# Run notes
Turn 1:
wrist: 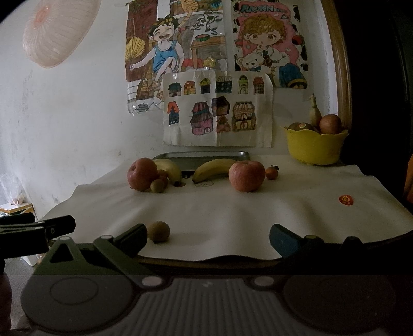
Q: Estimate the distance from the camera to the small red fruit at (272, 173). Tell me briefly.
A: It's roughly 42.0 centimeters from the lens.
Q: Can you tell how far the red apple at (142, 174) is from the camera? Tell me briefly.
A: It's 37.3 centimeters away.
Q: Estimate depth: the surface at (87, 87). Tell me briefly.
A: Roughly 61.7 centimeters.
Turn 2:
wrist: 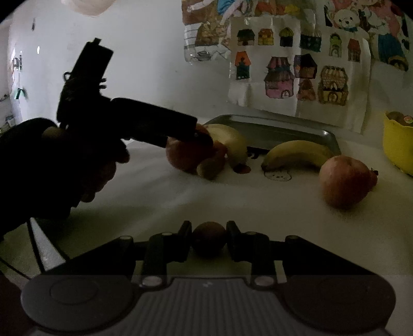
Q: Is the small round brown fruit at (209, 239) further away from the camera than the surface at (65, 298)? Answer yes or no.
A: Yes
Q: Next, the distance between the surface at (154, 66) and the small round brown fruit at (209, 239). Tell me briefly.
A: Around 61.4 centimeters.
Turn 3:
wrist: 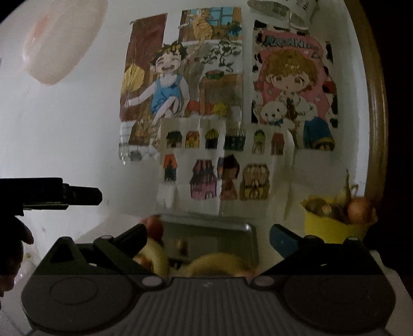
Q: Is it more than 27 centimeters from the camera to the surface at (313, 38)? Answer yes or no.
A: Yes
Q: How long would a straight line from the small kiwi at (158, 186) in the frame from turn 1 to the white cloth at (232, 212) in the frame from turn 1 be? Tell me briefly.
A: About 16.6 centimeters.
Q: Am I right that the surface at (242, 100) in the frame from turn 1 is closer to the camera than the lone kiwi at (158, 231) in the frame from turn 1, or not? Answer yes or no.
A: No
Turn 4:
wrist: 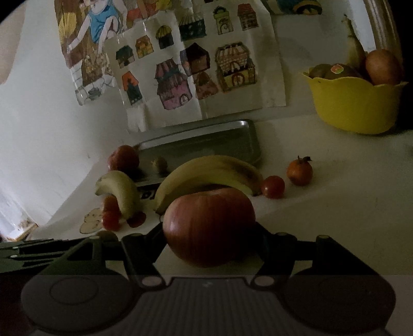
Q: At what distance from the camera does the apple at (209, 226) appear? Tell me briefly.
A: It's about 10.7 centimeters away.
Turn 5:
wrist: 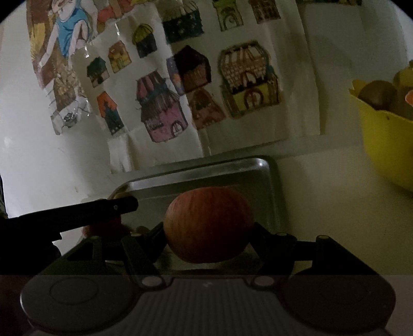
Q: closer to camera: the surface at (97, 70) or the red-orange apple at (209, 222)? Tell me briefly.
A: The red-orange apple at (209, 222) sits closer.
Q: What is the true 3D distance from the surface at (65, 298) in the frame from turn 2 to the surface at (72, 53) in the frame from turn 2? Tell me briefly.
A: Best guess: 114.5 centimeters.
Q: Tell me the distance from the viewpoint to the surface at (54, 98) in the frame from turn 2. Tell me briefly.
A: Roughly 88.0 centimeters from the viewpoint.
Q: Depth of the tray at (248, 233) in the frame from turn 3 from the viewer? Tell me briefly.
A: I'd say 49.8 centimeters.
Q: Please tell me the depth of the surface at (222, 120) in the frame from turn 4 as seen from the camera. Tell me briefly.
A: Close to 41.7 centimeters.
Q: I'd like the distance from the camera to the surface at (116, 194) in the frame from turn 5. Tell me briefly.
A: Estimated at 35.3 centimeters.
